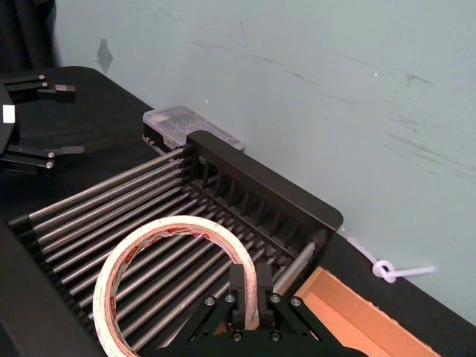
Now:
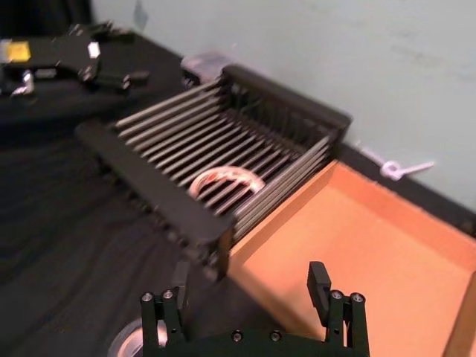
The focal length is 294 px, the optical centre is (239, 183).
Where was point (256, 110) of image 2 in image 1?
[226, 185]
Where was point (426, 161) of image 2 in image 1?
[425, 266]
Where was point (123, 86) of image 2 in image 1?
[46, 165]
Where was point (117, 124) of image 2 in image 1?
[30, 216]
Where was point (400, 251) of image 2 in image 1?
out of view
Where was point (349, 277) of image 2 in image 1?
out of view
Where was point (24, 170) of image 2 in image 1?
out of view
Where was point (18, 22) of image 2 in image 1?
out of view
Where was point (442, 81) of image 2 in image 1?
[448, 181]
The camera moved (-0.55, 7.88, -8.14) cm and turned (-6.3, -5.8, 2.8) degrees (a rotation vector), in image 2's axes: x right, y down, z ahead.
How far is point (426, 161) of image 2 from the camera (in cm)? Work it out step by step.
Match in image 1: (425, 266)
Lens distortion: small
Corrected for the turn = (425, 266) rotated by (6.3, 5.8, -2.8) degrees = (468, 226)
Shift in y = 226 − 161 = 65 px
Pixels from centre = 226 − 183 = 43 px
Depth = (focal length × move down − pixels from centre × move ahead) / shift = (294 × 7.88 − 43 × (-8.14)) / 65 = (2316.72 − (-350.02)) / 65 = 2666.74 / 65 = 41.0 cm
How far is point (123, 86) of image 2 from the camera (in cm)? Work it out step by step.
Match in image 1: (46, 165)
Lens distortion: small
Corrected for the turn = (46, 165) rotated by (6.3, 5.8, -2.8) degrees = (83, 143)
Shift in y = 143 − 86 = 57 px
Pixels from centre = 143 − 183 = -40 px
Depth = (focal length × move down − pixels from centre × move ahead) / shift = (294 × 7.88 − (-40) × (-8.14)) / 57 = (2316.72 − 325.6) / 57 = 1991.12 / 57 = 34.9 cm
